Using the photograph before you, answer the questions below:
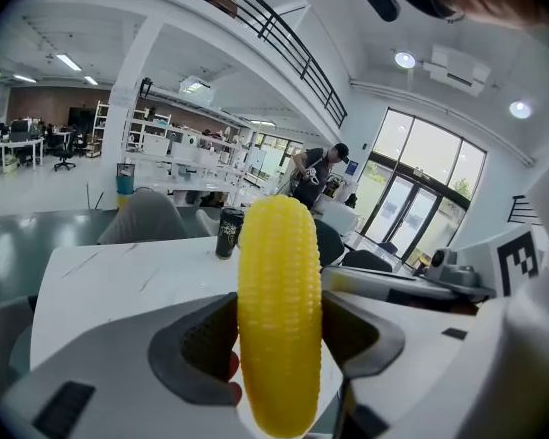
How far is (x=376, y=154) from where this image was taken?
12.856 feet

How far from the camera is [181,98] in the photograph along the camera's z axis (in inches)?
55.95

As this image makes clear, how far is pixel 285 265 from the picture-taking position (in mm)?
92

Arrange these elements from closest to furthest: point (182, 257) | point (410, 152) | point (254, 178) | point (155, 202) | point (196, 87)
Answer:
1. point (182, 257)
2. point (155, 202)
3. point (196, 87)
4. point (410, 152)
5. point (254, 178)

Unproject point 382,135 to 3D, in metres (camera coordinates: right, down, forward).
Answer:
(3.346, -2.618, 3.728)

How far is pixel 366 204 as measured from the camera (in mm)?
4250

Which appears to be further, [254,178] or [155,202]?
[254,178]

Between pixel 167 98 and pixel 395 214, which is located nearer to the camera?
pixel 167 98

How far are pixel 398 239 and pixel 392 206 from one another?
1.015 metres

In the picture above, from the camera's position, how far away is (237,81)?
256.2 cm

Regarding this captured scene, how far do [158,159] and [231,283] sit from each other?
2.015 m

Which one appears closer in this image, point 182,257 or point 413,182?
point 182,257

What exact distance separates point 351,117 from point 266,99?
9.188ft

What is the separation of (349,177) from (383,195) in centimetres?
118.1

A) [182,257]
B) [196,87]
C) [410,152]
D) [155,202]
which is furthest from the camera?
[410,152]

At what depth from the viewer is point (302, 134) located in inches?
197.30

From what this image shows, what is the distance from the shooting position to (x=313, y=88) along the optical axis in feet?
9.053

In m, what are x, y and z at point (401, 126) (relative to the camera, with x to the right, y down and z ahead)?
(3.871, -2.852, 3.341)

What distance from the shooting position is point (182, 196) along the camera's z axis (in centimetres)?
235.3

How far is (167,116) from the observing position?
4.242 metres

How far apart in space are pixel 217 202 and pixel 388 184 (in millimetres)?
4665

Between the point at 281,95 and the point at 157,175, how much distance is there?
8.144 feet

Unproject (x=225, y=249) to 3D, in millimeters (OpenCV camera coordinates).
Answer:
(-176, 108, 525)
